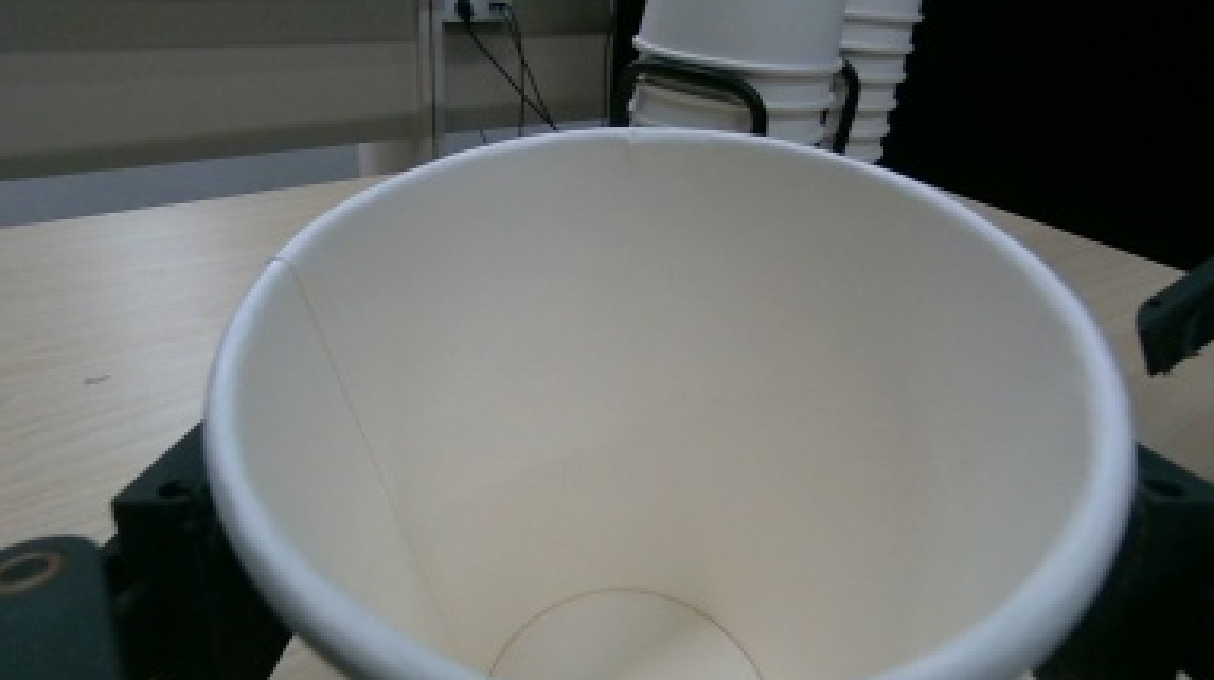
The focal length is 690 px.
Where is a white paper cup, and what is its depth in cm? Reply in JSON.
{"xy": [668, 440], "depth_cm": 14.8}
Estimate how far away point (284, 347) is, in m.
0.081
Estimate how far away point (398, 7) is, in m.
1.567
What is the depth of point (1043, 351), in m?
0.075
